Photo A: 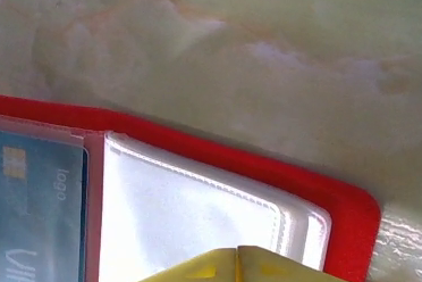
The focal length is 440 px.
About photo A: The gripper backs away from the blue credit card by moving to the right.
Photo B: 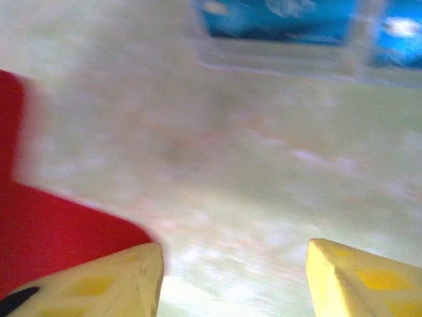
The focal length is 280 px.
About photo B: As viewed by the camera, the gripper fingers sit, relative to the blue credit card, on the left.
